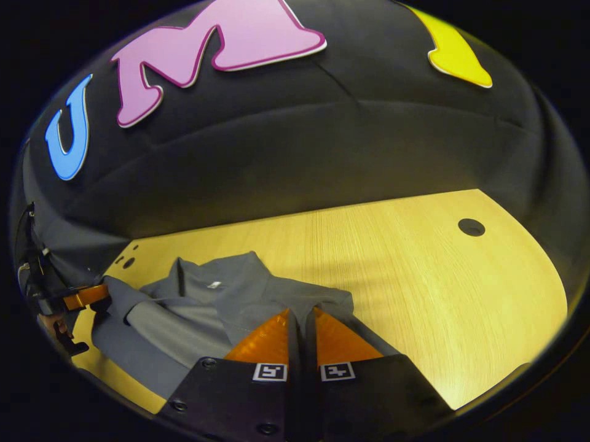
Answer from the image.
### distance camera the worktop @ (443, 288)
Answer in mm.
179mm

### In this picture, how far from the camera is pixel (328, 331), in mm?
99mm

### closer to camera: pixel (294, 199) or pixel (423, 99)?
Pixel (423, 99)

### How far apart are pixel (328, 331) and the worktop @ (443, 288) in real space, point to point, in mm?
183mm

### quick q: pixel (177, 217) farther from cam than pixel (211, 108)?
Yep

